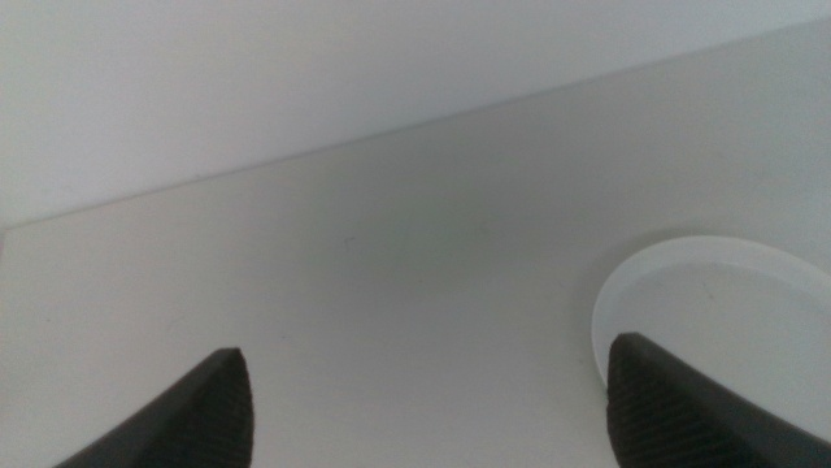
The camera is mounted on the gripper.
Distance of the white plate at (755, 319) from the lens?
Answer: Approximately 433 millimeters.
